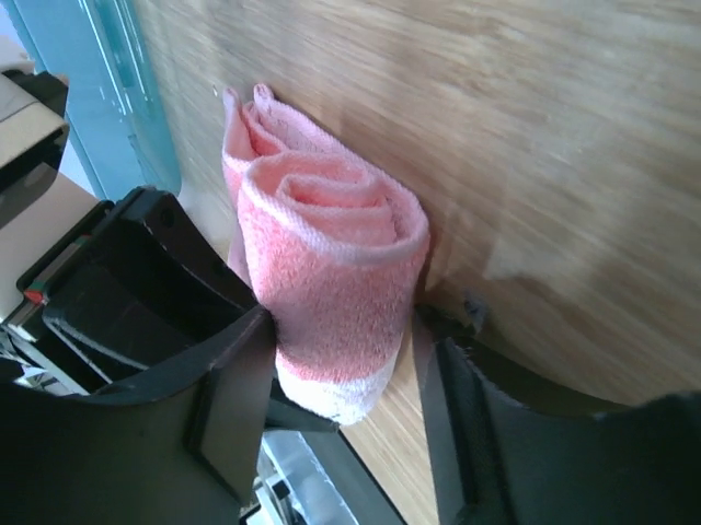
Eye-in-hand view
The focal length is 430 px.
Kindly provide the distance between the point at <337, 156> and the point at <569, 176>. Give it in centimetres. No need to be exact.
7 cm
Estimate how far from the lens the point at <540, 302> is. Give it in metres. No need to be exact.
0.10 m
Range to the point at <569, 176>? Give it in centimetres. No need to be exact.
8 cm
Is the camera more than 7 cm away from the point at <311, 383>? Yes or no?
Yes
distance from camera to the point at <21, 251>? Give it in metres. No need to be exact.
0.15 m
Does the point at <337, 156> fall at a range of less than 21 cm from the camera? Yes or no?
Yes
